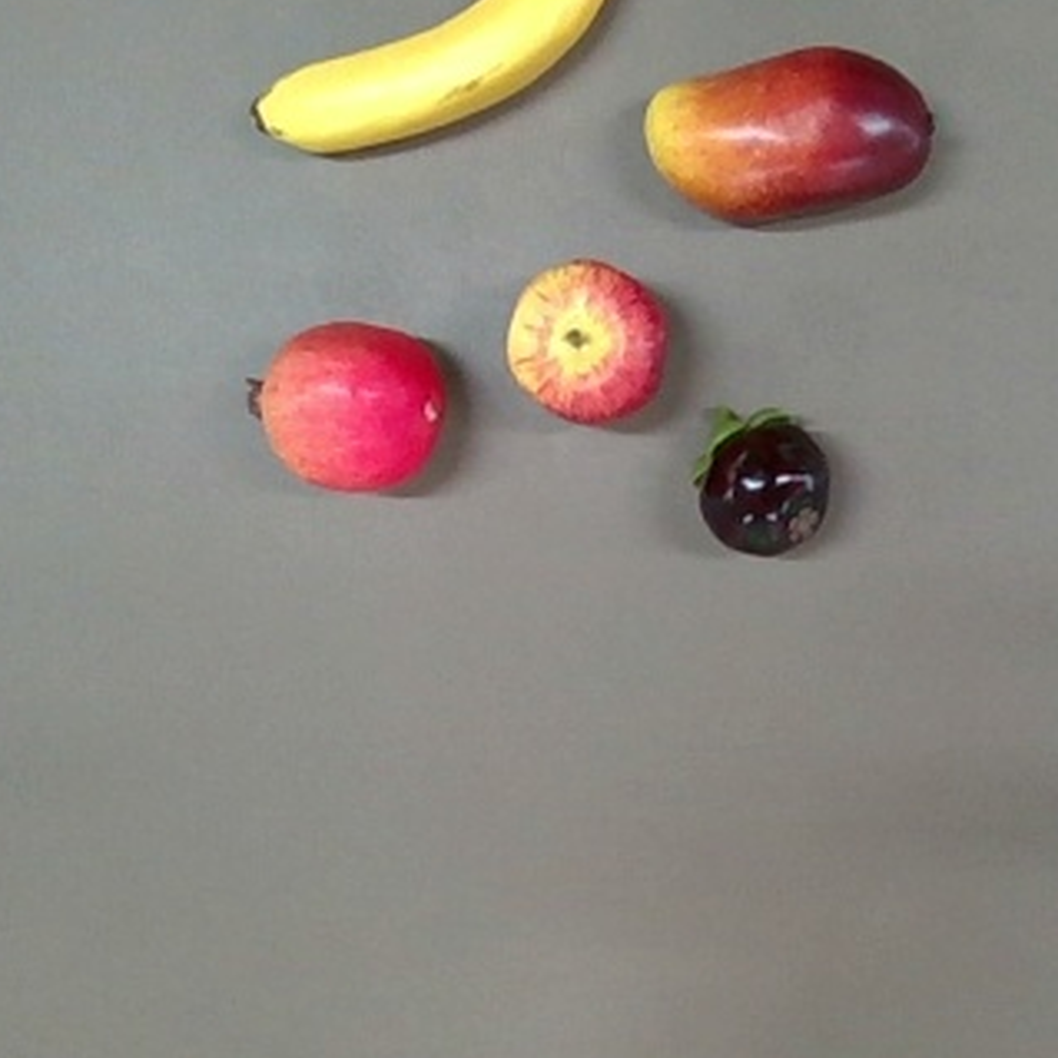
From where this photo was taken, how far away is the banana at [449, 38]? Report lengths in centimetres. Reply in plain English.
Along the camera's viewing axis, the banana at [449, 38] is 55.0 cm out.

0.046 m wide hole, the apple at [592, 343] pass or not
no

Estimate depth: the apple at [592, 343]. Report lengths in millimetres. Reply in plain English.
The distance from the camera to the apple at [592, 343] is 543 mm.

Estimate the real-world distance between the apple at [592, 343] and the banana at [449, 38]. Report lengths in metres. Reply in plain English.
From the apple at [592, 343] to the banana at [449, 38] it is 0.148 m.

